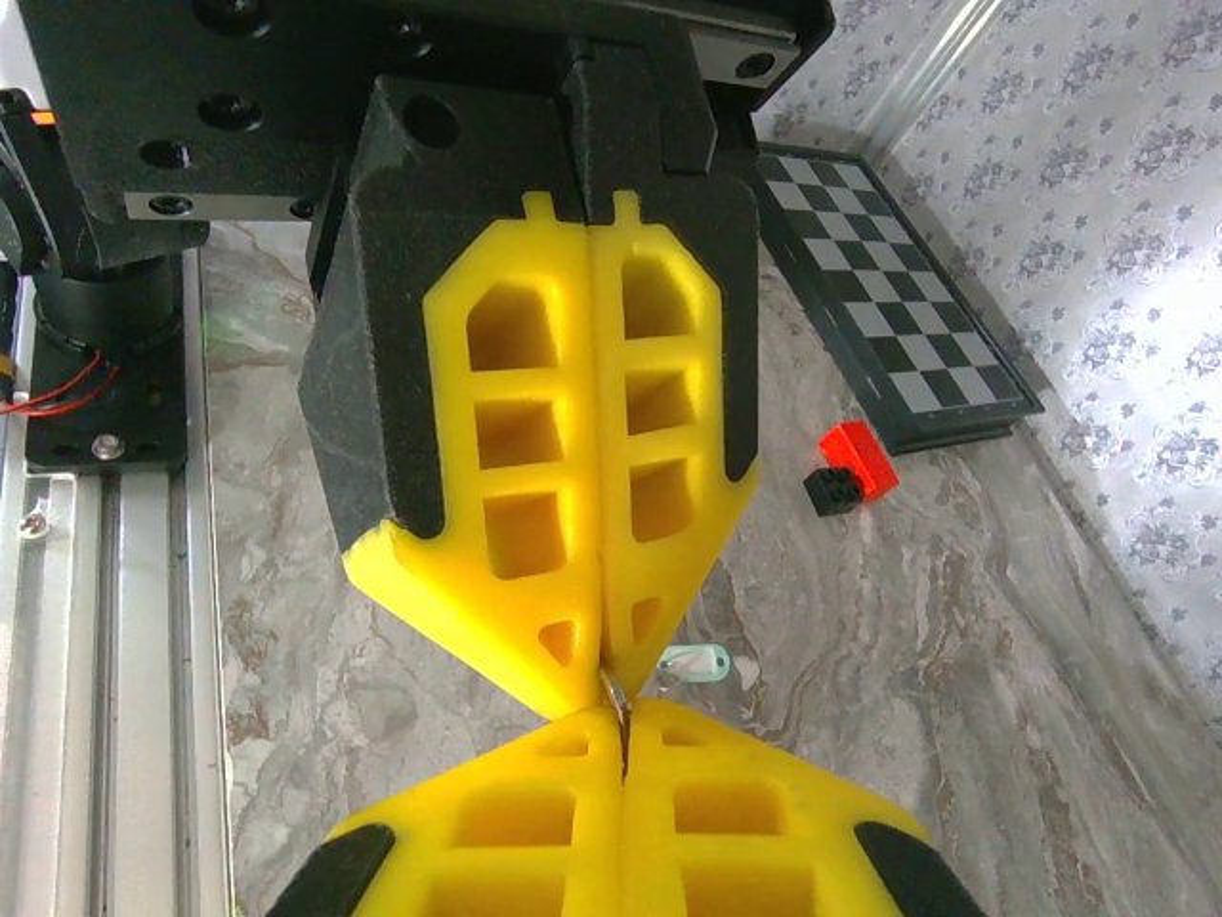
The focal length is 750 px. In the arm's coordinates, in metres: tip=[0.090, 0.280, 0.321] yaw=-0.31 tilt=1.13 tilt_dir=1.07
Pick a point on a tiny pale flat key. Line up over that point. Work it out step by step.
Tiny pale flat key: pixel (694, 661)
Spot straight below the gripper: below the picture
Gap right in the picture ≈ 0.169 m
Gap up in the picture ≈ 0.148 m
Picture right, in the arm's axes = (cos(yaw), sin(yaw)) = (cos(-0.31), sin(-0.31)) = (0.952, -0.305)
Picture up, in the arm's axes = (-sin(yaw), cos(yaw)) = (0.305, 0.952)
Move = gap right × picture right + gap up × picture up = 0.169 × (0.952, -0.305) + 0.148 × (0.305, 0.952) = (0.206, 0.089) m
Target = tip + move = (0.090, 0.280) + (0.206, 0.089) = (0.296, 0.369) m
Length of the move = √(0.206² + 0.089²) = 0.224 m
Lined up to begin with (within 0.02 m)? 0.224 ≥ 0.02, so no
